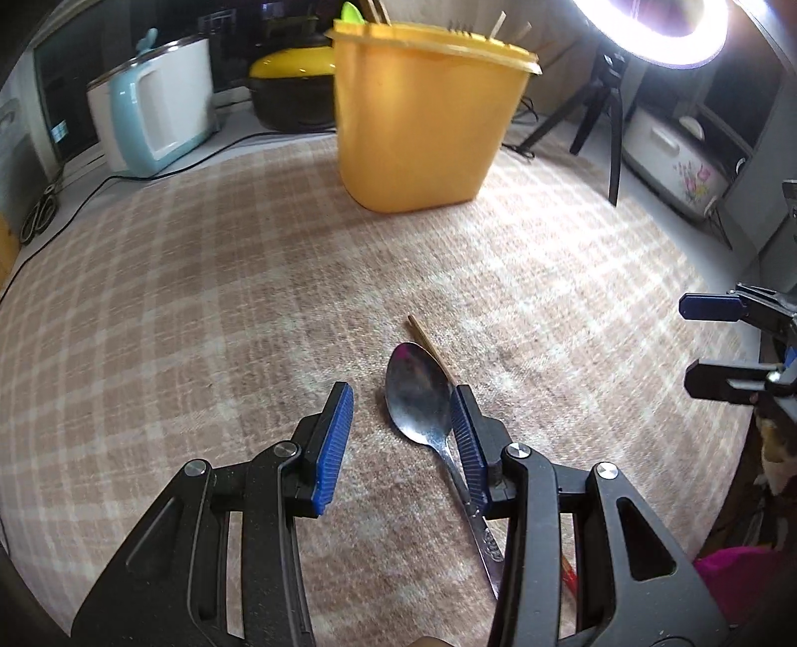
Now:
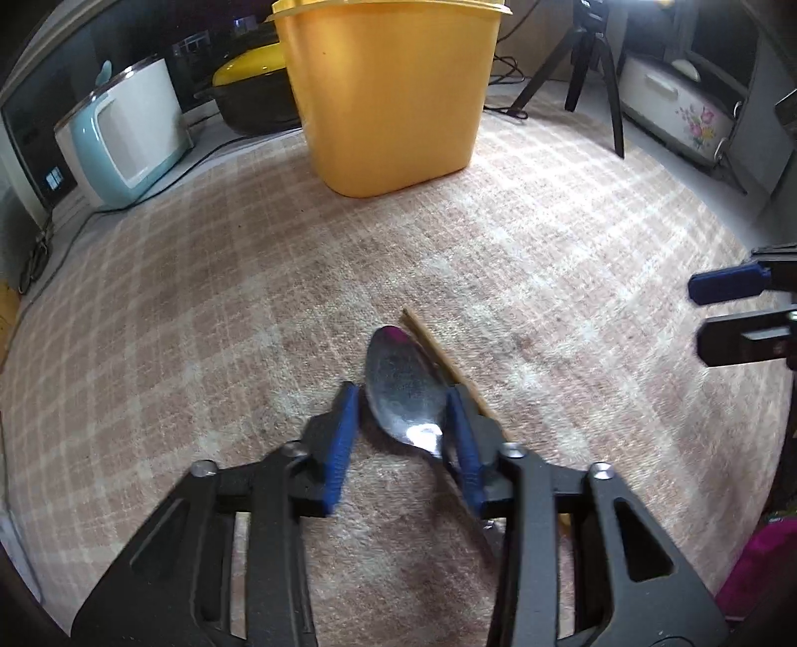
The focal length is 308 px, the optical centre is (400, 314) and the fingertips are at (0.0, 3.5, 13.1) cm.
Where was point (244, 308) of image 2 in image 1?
[269, 294]
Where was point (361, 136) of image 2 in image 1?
[393, 160]
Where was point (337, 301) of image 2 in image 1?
[355, 300]
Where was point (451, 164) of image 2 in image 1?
[461, 195]
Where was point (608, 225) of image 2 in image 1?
[589, 266]
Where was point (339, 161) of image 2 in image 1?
[369, 178]
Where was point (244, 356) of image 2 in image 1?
[268, 336]
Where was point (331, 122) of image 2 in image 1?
[370, 143]
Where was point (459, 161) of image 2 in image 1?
[469, 193]
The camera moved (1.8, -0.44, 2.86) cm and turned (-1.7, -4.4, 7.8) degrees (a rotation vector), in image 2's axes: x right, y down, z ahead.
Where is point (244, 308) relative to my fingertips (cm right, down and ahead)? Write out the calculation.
Same point in image 1: (269, 294)
Lens distortion: too large to triangulate
Depth by eye ≈ 15.3 cm
Right of the camera ≈ -8.5 cm
Down from the camera ≈ -0.3 cm
Offset = (right, down, depth) - fingertips = (-8.5, -0.3, 15.3) - (0.0, 3.5, 13.1) = (-8.5, -3.8, 2.2) cm
Between the fingers? no
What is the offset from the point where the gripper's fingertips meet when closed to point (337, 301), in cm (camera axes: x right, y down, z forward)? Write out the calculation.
Same point in image 1: (355, 300)
Lens distortion: small
With the camera's turn undone = (355, 300) rotated by (1.7, 4.4, -7.8) degrees = (377, 296)
Shift in x = 377 - 337 = 40 px
Pixels from centre = 377 - 400 = -23 px
Depth = (focal length * move right - pixels from centre * move ahead) / shift = (308 * 1.8 - (-23) * 2.86) / 40 = (554.4 - (-65.78)) / 40 = 620.18 / 40 = 15.5 cm
Right of the camera = (x - centre x) * depth / focal length = (337 - 400) * 15.5 / 308 = -3.2 cm
Down from the camera = (y - centre y) * depth / focal length = (301 - 314) * 15.5 / 308 = -0.7 cm
Offset = (right, down, depth) - fingertips = (-3.2, -0.7, 15.5) - (0.0, 3.5, 13.1) = (-3.2, -4.2, 2.4) cm
Between the fingers? no
